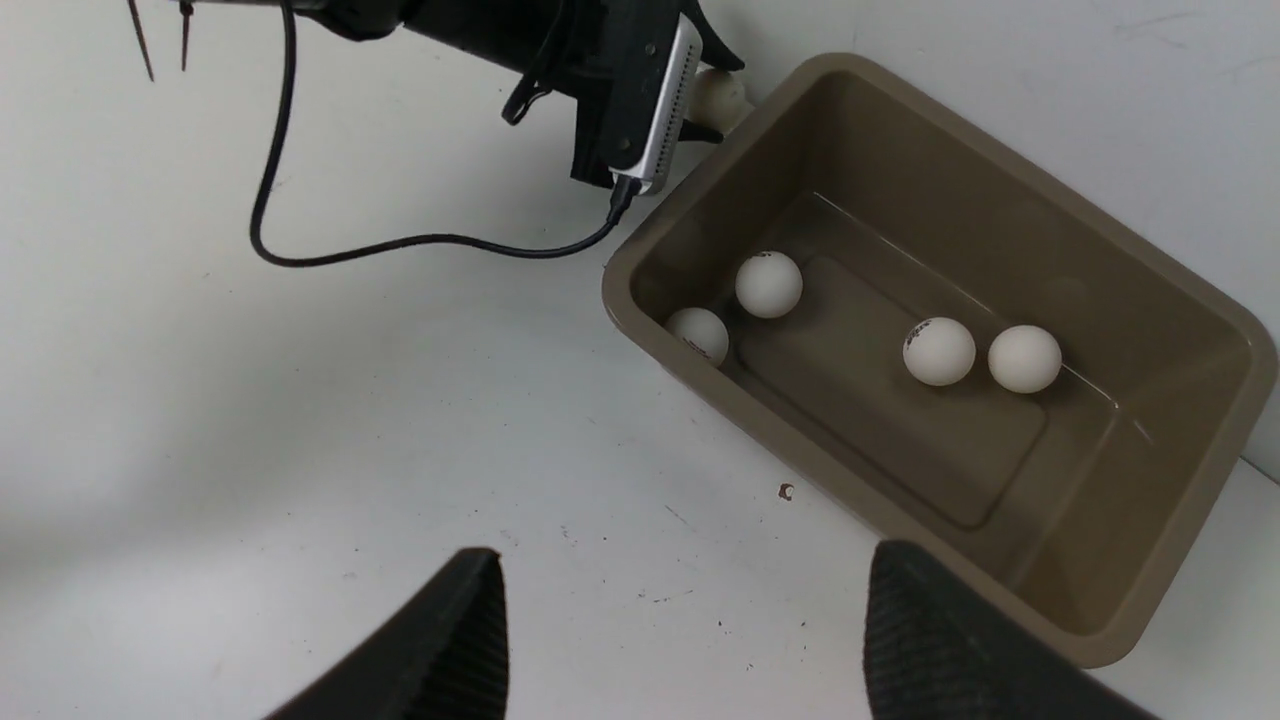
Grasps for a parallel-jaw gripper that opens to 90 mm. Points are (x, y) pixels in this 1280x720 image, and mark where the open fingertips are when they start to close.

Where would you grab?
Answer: [[889, 331], [969, 396]]

